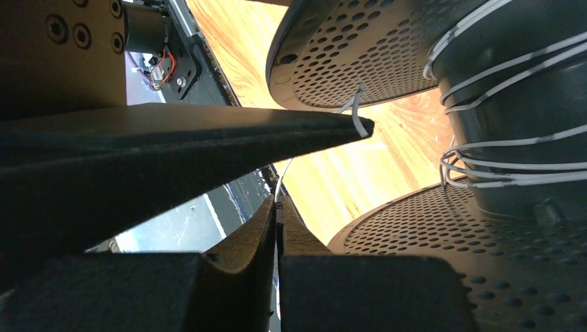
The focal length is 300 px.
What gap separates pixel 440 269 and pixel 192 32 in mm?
437

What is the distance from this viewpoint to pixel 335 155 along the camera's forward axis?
284mm

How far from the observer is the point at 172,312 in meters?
0.030

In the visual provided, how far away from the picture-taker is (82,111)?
7.7cm

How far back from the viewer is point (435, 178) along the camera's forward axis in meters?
0.228

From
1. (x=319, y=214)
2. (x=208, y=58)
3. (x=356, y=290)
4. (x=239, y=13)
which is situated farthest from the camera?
(x=208, y=58)

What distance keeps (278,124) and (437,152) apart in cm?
19.4

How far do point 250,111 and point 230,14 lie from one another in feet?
1.037

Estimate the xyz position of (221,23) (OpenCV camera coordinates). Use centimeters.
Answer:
(-8.4, -17.1, 36.0)

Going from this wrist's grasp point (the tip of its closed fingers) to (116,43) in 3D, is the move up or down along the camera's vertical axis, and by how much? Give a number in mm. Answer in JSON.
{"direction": "up", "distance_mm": 57}

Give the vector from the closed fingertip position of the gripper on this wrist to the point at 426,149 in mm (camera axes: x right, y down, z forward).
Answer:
(110, -31, 80)

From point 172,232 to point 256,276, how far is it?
0.520m

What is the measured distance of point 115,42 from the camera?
9.0cm

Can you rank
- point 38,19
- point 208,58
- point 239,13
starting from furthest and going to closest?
point 208,58 → point 239,13 → point 38,19

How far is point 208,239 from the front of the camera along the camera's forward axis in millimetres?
454

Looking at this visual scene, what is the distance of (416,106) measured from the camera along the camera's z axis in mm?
228

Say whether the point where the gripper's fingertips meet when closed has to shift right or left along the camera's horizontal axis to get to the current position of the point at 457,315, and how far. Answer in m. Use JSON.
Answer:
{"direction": "right", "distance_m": 0.023}

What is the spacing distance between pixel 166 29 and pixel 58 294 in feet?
1.505

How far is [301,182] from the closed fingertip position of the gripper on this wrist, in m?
0.170

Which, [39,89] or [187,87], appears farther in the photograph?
[187,87]

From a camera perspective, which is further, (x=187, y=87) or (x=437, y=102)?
(x=187, y=87)

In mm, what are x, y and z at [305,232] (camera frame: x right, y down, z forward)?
(5, 22, 97)

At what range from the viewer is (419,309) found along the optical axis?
0.030 meters

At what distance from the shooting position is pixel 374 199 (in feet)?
0.869

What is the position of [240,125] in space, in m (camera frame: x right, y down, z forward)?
(-0.010, -0.008, 0.060)

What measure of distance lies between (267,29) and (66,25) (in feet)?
0.874

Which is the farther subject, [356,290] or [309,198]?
[309,198]
